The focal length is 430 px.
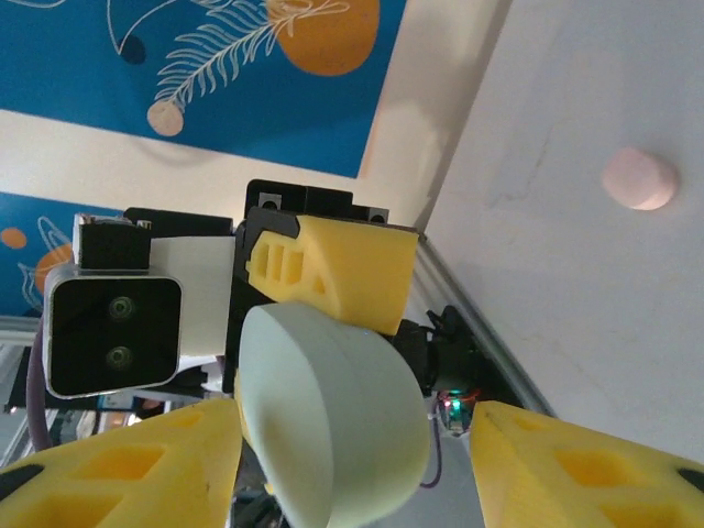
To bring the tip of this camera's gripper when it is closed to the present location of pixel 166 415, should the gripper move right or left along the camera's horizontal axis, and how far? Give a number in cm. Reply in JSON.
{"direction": "left", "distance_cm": 3.6}

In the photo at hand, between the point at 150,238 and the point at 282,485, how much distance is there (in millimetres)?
107

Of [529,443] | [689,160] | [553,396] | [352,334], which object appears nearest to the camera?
[529,443]

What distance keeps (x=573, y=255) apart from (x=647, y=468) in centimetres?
40.8

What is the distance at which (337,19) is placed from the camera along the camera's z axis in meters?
0.607

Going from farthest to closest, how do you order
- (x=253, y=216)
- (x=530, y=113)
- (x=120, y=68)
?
(x=120, y=68) → (x=530, y=113) → (x=253, y=216)

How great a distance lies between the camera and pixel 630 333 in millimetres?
357

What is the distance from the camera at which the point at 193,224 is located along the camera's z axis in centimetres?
23.6

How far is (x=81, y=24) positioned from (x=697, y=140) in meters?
0.690

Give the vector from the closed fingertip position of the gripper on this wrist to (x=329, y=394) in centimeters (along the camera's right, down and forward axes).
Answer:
(-0.5, -1.0, -1.5)

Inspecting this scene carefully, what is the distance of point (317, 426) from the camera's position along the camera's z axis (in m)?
0.079

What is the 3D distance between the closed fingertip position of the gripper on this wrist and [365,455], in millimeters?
18

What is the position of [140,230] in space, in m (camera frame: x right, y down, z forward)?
(-0.077, -0.012, 0.158)

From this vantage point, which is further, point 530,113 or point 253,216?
point 530,113

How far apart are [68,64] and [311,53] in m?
0.328

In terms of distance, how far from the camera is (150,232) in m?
0.160

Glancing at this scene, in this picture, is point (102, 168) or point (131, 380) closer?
point (131, 380)

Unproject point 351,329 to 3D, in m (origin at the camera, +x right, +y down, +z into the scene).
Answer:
(0.000, 0.014, 0.095)

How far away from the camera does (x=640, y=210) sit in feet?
1.190

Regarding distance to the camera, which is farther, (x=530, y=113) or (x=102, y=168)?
(x=102, y=168)

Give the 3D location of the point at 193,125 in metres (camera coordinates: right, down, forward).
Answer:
(-0.234, -0.207, 0.643)

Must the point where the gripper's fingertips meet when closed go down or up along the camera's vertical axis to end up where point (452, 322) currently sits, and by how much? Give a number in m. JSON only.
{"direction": "down", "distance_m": 0.048}

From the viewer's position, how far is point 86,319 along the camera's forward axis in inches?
5.57

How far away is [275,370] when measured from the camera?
0.313 ft

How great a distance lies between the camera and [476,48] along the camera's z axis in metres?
0.666

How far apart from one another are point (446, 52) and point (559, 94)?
0.243 metres

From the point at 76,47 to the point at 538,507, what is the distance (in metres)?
0.715
